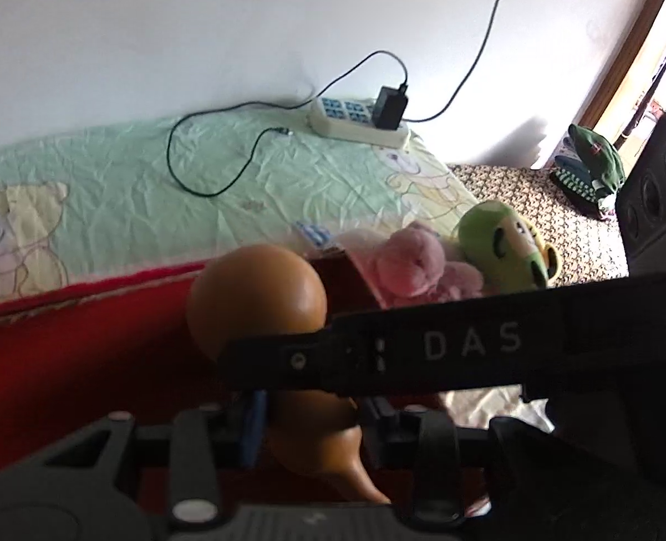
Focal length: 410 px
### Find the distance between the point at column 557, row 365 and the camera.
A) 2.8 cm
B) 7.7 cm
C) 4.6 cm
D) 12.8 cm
B) 7.7 cm

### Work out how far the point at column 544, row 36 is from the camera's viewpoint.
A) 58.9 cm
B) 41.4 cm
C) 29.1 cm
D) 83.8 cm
D) 83.8 cm

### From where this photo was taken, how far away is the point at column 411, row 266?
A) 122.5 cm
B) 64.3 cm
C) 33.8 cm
C) 33.8 cm

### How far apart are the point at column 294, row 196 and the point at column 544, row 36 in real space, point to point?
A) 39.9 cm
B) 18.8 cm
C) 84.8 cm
C) 84.8 cm

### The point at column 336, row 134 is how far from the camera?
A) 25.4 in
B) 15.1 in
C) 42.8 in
A) 25.4 in

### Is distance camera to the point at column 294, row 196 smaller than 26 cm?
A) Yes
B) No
B) No

